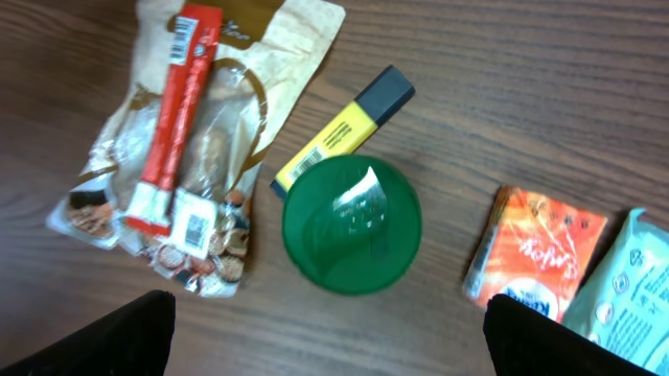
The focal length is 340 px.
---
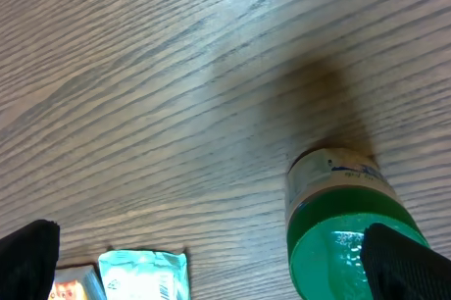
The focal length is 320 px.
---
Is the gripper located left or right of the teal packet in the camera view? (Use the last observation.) right
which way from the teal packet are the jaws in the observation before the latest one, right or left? left
